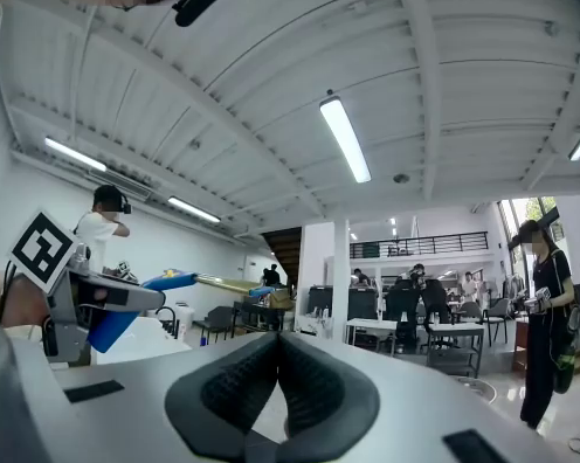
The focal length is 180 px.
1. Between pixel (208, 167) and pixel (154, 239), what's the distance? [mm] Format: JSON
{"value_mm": 2840}
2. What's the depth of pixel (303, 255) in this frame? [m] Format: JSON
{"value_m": 3.964}
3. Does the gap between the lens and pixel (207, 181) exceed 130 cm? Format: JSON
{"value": true}
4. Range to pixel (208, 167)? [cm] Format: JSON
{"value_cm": 281.5}
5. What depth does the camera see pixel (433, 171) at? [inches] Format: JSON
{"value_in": 80.8}
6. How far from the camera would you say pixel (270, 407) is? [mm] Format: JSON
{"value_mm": 1344}
